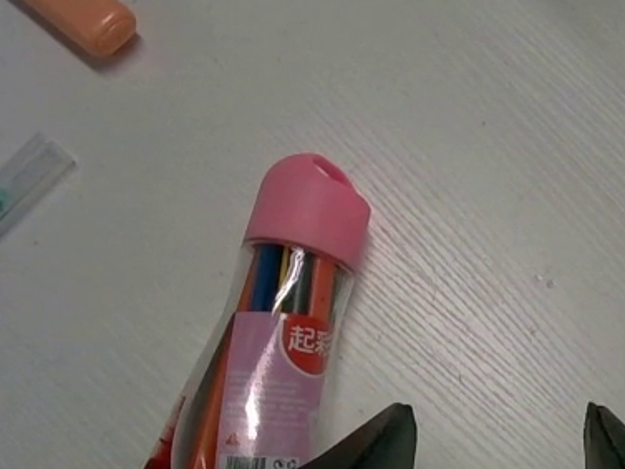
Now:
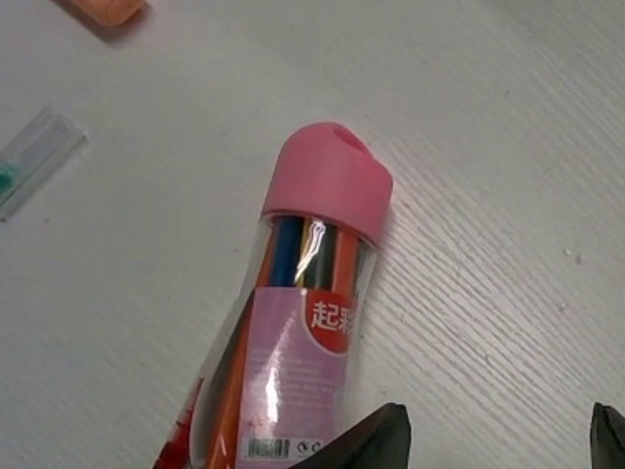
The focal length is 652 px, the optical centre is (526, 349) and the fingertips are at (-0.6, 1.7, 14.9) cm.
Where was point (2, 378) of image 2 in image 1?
out of view
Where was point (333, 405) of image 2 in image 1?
[308, 425]
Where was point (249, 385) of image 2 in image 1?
[228, 405]
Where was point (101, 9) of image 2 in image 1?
[92, 40]
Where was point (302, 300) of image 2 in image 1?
[281, 324]
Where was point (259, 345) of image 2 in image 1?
[238, 367]
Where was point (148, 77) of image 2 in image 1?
[136, 105]
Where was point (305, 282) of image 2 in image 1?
[284, 307]
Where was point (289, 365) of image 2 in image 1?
[267, 386]
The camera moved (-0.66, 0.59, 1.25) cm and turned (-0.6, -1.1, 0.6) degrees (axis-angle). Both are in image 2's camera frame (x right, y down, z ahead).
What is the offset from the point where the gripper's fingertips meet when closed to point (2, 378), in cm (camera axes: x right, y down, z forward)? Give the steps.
Match in image 1: out of view, so can't triangulate
Depth ≈ 23.0 cm
Right of the camera ≈ -18.8 cm
Down from the camera ≈ 1.0 cm
From the fingertips = (right, down, depth) - fingertips = (-18.8, 1.0, 23.0) - (-0.6, 1.7, 14.9) = (-18.2, -0.7, 8.1) cm
Between the fingers? no
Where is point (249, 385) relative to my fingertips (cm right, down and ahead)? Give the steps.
Match in image 1: (228, 405)
Lens distortion: small
With the camera's turn undone = (228, 405) rotated by (0.6, 1.1, -0.6) degrees = (244, 401)
Parallax in y = 401 - 385 = 16 px
Pixels from centre = 401 - 349 = 52 px
Depth = (focal length · move down - pixels from centre · move ahead) / parallax = (652 · 0.59 - 52 · 1.25) / 16 = (384.68 - 65) / 16 = 319.68 / 16 = 20.0 cm
Right of the camera = (x - centre x) · depth / focal length = (249 - 526) · 20.0 / 652 = -8.5 cm
Down from the camera = (y - centre y) · depth / focal length = (385 - 349) · 20.0 / 652 = 1.1 cm
From the fingertips = (right, down, depth) - fingertips = (-8.5, 1.1, 20.0) - (-0.6, 1.7, 14.9) = (-7.9, -0.6, 5.1) cm
Between the fingers? no
